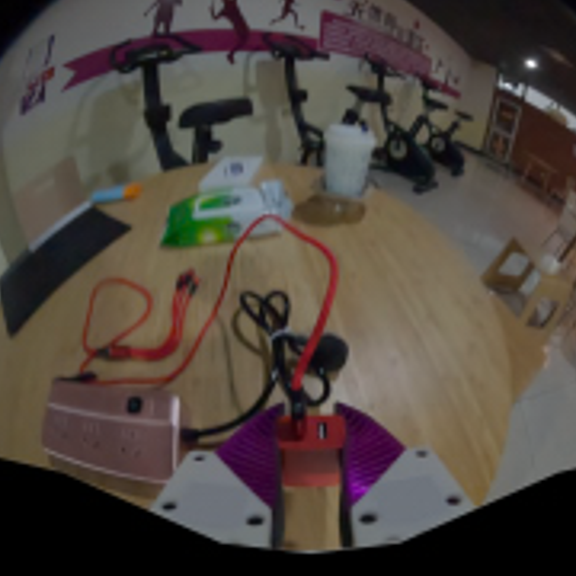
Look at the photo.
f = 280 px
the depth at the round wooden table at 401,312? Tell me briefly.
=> About 324mm.
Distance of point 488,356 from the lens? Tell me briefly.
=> 272mm or so.
